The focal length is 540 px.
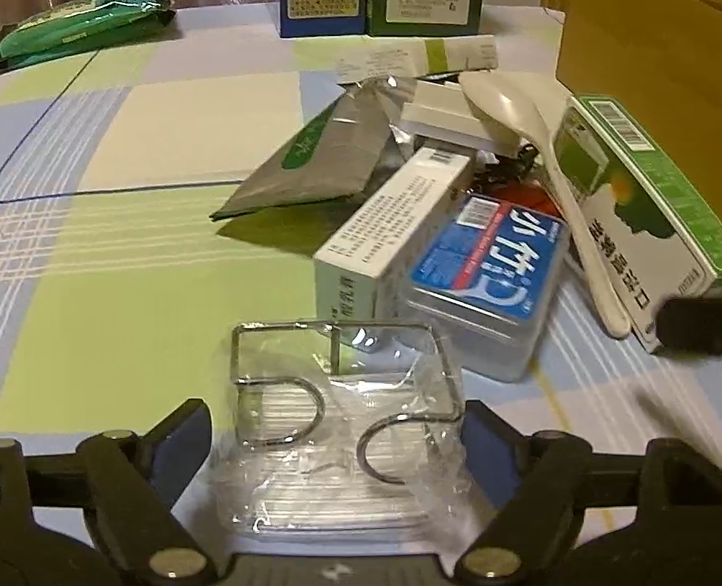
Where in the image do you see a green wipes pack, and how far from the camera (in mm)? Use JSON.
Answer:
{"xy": [82, 25], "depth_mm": 462}

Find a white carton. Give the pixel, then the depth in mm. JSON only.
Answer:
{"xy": [387, 237], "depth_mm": 204}

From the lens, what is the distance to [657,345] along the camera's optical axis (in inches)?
8.32

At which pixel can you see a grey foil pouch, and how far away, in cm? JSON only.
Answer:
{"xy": [319, 165], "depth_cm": 25.0}

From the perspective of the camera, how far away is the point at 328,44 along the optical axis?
0.494 m

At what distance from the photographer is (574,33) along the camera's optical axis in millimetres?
413

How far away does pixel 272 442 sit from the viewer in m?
0.175

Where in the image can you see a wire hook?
(341,395)

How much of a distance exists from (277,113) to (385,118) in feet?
0.399

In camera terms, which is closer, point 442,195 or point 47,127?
point 442,195

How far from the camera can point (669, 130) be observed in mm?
317

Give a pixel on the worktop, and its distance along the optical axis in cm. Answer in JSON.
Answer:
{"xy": [53, 266], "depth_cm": 24.0}

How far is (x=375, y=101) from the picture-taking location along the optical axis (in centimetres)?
28.5

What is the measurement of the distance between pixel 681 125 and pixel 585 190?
14.5cm

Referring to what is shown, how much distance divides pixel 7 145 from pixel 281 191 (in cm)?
25.3

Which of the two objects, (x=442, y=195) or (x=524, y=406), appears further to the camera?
(x=442, y=195)

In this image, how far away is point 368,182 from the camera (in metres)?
0.243

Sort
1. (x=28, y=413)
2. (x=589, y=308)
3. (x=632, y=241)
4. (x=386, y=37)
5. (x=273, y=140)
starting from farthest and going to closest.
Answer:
(x=386, y=37), (x=273, y=140), (x=589, y=308), (x=632, y=241), (x=28, y=413)

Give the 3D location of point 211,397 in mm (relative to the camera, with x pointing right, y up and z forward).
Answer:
(-55, -39, 190)

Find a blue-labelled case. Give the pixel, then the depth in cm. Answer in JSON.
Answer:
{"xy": [488, 269], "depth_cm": 20.3}

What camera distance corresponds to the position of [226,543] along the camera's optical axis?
0.474ft

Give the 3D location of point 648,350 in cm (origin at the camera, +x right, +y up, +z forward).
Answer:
(12.8, -2.6, 21.4)

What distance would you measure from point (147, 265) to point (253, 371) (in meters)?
0.089
